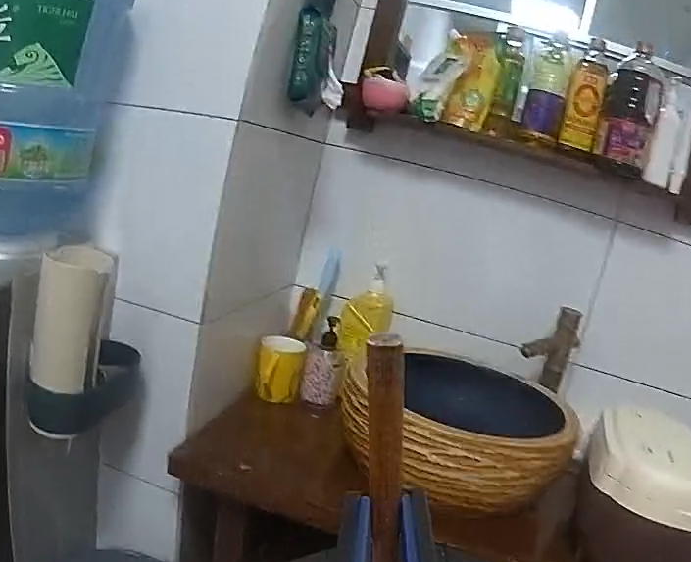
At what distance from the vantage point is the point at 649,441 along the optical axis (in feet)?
2.412

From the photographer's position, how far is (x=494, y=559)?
2.391ft

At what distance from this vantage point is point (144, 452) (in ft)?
3.028

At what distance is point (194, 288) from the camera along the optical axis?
860 mm

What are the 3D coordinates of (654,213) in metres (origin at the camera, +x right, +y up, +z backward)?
(0.591, 0.145, -1.050)

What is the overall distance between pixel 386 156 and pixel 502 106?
0.829ft

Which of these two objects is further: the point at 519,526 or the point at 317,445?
the point at 317,445

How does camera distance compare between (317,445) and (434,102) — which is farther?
(434,102)

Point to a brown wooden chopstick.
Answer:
(383, 441)

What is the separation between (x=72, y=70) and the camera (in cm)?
68.5

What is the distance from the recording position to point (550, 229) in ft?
3.629

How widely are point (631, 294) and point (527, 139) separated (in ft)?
1.205

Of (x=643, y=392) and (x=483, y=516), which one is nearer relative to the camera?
(x=483, y=516)

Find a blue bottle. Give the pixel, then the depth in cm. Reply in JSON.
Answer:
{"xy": [22, 118], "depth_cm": 65.9}

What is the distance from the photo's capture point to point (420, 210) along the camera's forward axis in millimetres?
1165

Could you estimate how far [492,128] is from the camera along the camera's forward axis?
103.7 centimetres

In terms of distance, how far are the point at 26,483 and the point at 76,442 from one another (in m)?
0.126

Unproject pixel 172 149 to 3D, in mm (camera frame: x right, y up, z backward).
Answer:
(-252, 195, -839)

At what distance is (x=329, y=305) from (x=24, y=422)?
64.8cm
